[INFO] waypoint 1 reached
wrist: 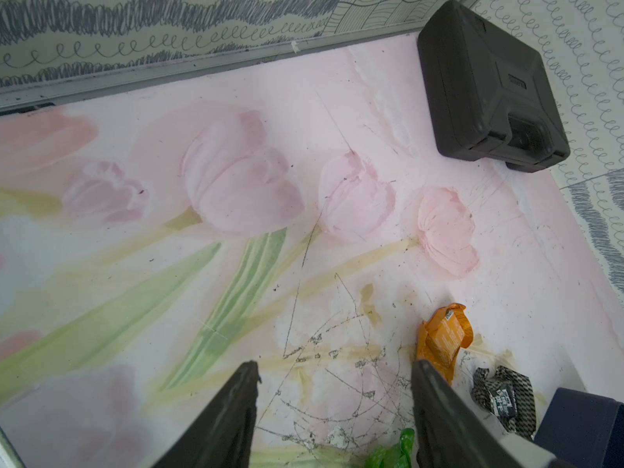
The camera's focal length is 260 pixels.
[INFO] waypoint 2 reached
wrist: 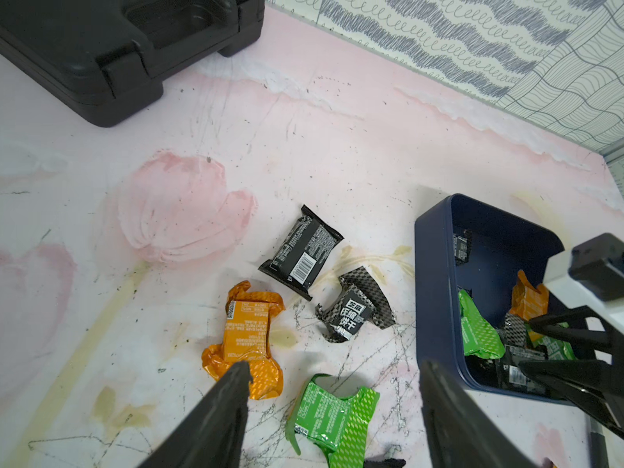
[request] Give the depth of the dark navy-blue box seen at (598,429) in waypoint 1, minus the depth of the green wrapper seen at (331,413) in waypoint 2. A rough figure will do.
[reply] 8 cm.
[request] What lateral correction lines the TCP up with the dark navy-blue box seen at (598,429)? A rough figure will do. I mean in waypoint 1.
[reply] 29 cm right.
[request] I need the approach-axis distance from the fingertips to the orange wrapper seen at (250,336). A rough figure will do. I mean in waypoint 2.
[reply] 8 cm.
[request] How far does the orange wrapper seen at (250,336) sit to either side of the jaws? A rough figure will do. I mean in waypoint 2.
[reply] 7 cm left.
